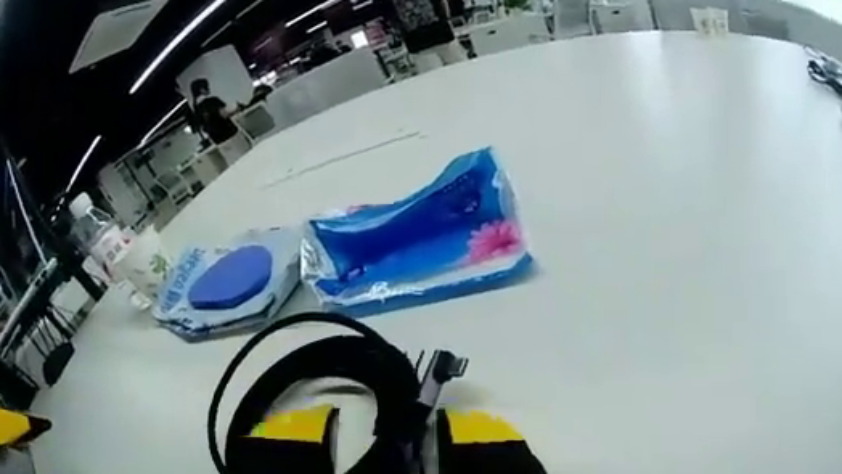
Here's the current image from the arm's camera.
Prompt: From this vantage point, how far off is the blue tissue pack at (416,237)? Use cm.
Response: It's roughly 21 cm from the lens.

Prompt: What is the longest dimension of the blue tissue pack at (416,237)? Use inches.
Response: Roughly 5 in.

